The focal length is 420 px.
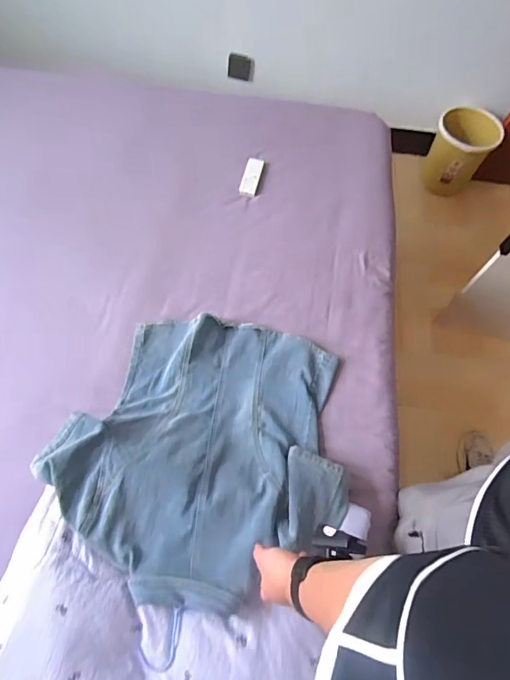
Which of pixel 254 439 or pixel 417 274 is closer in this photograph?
pixel 254 439

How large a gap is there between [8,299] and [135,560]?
70.5 cm

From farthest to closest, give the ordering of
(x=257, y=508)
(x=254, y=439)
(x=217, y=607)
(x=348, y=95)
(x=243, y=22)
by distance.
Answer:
(x=348, y=95), (x=243, y=22), (x=254, y=439), (x=257, y=508), (x=217, y=607)

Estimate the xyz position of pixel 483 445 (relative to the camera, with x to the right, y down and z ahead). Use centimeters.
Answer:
(70.2, 32.3, 129.3)

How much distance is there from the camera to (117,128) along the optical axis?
1.139 metres

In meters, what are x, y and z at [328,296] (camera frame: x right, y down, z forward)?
(0.180, -0.107, 1.033)

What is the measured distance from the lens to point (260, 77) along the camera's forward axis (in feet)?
5.908

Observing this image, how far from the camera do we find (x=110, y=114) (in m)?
1.175

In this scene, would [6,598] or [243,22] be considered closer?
[6,598]

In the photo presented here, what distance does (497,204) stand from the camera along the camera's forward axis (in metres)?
2.060

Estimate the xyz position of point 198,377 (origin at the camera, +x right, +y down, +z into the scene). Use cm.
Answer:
(-12.3, 8.1, 91.1)

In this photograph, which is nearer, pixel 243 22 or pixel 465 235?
pixel 243 22

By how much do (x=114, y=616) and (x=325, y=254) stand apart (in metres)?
0.888

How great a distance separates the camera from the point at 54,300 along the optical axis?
40.56 inches

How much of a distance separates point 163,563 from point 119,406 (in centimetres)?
33.4

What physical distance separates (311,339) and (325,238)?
0.323m

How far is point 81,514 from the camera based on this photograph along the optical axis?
687mm

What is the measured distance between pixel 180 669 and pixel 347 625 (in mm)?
426

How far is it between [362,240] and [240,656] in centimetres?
92.4

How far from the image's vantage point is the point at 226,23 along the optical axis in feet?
4.917

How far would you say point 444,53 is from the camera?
152.4 cm

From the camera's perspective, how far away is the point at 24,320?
1.020 m

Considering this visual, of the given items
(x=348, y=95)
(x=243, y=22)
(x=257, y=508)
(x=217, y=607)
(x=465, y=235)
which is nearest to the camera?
(x=217, y=607)
